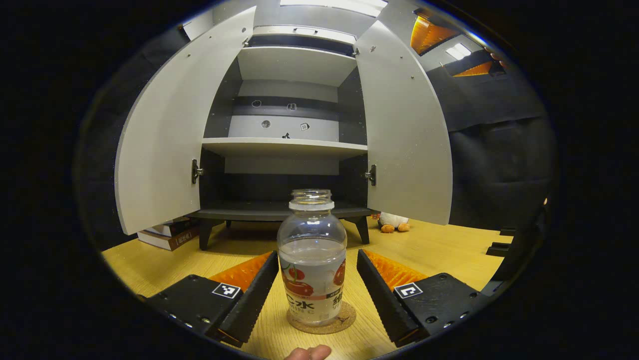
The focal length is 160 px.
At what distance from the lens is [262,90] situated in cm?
58.3

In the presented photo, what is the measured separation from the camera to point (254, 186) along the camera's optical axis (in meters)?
0.60

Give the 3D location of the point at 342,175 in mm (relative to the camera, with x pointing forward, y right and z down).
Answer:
(621, 93, -32)

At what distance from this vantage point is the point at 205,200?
349 millimetres

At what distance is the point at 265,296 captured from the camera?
9.2 centimetres

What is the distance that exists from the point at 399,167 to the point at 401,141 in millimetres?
66

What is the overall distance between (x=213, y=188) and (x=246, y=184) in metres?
0.18

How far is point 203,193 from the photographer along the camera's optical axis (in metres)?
0.34

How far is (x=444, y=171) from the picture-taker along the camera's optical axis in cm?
20.7

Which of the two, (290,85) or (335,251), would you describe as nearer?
(335,251)

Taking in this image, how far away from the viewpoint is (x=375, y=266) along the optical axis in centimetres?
11.3

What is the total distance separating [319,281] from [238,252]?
34.4cm

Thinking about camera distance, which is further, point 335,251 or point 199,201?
point 199,201

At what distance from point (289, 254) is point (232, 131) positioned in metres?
0.65

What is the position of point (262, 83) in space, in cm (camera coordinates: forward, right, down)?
(57.5, -26.3, -52.0)

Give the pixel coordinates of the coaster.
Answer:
(329, 327)

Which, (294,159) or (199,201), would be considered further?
(294,159)

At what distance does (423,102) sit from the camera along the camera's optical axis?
0.23m

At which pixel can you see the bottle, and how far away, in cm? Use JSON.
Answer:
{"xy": [312, 255], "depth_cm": 10.8}
